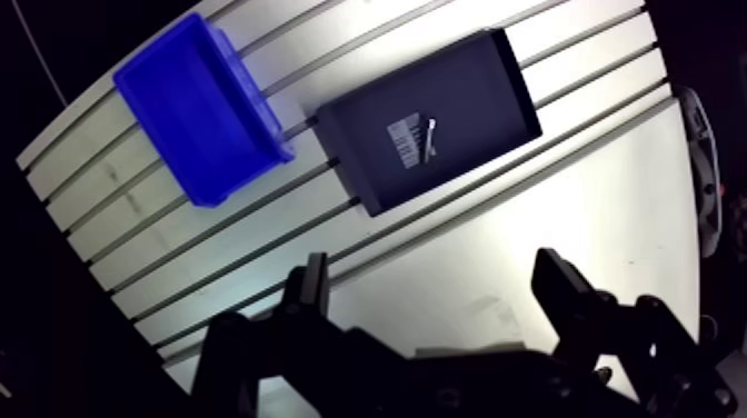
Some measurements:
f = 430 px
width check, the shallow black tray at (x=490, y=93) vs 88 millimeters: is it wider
yes

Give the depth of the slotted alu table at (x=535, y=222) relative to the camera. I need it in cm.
~48.5 centimeters

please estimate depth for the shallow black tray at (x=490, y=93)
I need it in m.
~0.430 meters

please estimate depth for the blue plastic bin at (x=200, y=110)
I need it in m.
~0.421 meters

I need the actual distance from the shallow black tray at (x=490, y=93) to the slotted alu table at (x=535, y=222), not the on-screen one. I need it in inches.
~6.5 inches

